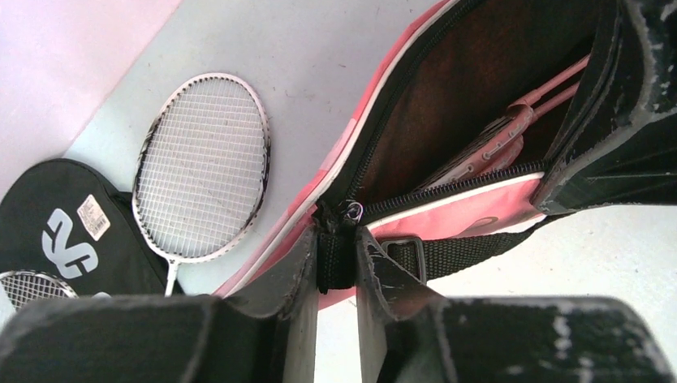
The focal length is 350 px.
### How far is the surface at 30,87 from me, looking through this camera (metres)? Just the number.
0.449

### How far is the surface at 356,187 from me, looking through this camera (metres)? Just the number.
0.154

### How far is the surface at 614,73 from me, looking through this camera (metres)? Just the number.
0.096

